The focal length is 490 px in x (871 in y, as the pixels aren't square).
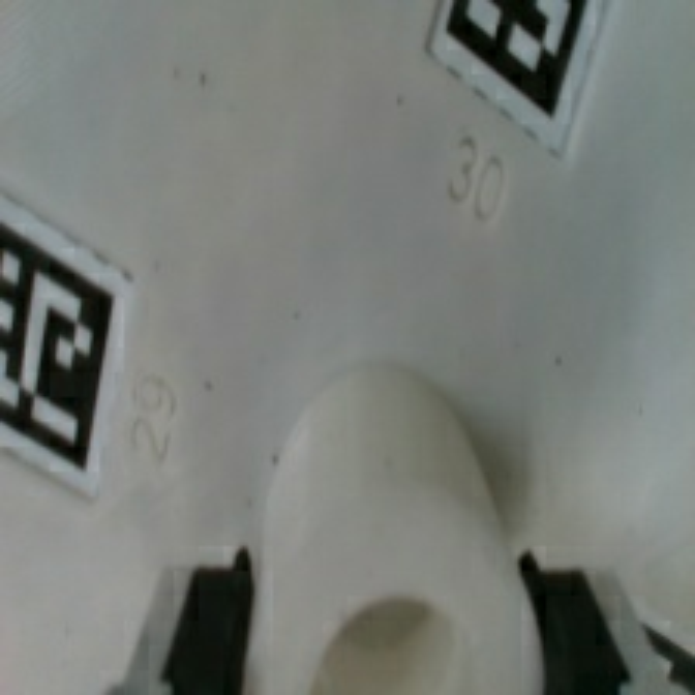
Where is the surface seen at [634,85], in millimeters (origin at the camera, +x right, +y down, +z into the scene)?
(49, -25, 85)

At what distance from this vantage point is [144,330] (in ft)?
0.289

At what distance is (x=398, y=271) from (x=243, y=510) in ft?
0.129

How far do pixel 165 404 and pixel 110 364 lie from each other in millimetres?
10

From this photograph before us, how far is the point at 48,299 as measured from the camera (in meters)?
0.086

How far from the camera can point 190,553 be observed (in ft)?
0.314

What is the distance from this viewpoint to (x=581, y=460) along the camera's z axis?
9.6 cm

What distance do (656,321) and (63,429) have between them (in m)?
0.111

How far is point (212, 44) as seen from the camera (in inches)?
3.17

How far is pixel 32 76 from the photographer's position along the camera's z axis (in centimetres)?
8.0

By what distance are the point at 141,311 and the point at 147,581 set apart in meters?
0.031

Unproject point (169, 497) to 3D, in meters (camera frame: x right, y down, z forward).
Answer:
(-0.035, 0.017, 0.094)

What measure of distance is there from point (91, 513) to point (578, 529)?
0.095 metres

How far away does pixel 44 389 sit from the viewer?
0.089 meters

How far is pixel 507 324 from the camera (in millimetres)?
91

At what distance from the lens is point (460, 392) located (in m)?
0.093

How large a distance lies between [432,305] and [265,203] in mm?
32

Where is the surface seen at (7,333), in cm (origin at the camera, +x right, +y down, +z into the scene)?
(-6.1, -0.1, 8.7)
